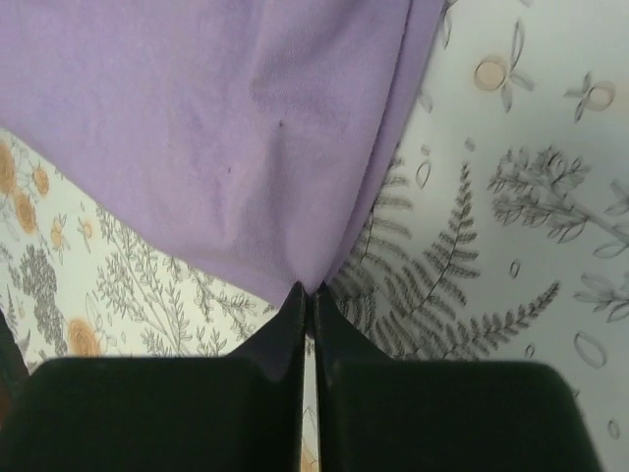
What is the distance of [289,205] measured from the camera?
146 millimetres

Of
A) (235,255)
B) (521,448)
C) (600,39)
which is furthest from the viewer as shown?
(235,255)

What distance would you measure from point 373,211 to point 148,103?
0.120m

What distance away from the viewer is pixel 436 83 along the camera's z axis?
0.116m

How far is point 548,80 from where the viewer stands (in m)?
0.101

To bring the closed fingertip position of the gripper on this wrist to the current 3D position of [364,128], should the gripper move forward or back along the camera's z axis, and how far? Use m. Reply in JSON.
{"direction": "back", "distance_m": 0.024}

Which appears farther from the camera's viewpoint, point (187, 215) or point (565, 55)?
point (187, 215)

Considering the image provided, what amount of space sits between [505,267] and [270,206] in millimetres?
84

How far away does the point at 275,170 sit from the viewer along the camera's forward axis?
0.469 feet

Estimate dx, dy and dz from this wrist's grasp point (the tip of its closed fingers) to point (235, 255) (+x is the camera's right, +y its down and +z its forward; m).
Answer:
(-0.031, -0.013, 0.010)

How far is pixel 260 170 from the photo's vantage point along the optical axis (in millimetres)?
145

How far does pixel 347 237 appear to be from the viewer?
0.461 feet

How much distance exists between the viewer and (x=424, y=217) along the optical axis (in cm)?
12.6

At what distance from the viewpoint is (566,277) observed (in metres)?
0.108

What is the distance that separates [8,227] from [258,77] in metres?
0.271

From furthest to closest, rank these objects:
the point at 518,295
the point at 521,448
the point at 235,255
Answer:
the point at 235,255, the point at 518,295, the point at 521,448

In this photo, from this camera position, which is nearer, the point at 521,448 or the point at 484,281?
the point at 521,448

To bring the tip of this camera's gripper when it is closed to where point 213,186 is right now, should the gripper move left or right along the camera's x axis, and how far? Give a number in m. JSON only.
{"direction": "left", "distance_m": 0.042}

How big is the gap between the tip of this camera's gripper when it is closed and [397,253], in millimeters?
37

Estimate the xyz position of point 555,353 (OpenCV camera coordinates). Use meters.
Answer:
(0.072, 0.034, 0.113)

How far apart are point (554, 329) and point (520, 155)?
5.2cm

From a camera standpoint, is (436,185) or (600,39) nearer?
(600,39)

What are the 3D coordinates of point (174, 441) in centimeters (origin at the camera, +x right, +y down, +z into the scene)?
(-1.1, 1.6, 3.0)

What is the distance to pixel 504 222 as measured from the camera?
0.374ft

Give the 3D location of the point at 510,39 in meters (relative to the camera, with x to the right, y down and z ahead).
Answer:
(0.053, -0.054, 0.104)

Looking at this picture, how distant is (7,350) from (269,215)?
347 millimetres

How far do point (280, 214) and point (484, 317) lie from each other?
3.13 inches
